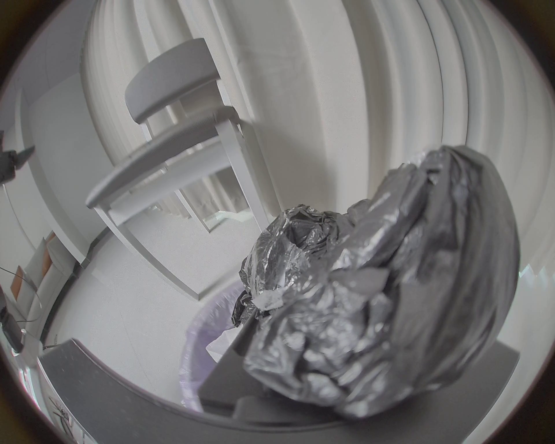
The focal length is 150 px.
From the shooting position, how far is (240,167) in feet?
0.782

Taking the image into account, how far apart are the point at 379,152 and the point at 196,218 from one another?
0.744 m

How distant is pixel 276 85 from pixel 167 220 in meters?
1.252

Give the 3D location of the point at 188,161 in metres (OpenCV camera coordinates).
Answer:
(-0.141, -0.096, 0.207)

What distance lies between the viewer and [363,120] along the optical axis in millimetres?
190

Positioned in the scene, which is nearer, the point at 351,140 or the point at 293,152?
the point at 351,140

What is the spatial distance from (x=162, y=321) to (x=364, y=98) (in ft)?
2.646

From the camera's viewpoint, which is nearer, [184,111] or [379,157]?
[379,157]

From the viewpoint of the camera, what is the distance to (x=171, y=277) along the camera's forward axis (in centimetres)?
37.9

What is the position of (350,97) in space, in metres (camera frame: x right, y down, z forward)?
(0.120, -0.202, 0.184)

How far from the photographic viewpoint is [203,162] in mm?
216

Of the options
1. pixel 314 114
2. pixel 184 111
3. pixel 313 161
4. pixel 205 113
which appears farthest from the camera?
pixel 184 111

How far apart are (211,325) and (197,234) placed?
2.317ft

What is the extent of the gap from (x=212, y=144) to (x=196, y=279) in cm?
51.1

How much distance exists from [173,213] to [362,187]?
4.217ft

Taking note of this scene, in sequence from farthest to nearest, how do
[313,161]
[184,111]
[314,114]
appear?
1. [184,111]
2. [313,161]
3. [314,114]

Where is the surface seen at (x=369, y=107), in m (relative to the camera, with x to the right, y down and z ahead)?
(0.144, -0.176, 0.173)

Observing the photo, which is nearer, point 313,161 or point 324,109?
point 324,109

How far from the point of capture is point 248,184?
26.0 cm

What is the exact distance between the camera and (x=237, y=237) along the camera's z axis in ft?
2.135

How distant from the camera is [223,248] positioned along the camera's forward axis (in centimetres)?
61.9

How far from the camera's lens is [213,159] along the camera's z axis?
21.8 cm

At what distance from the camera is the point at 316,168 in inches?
14.23
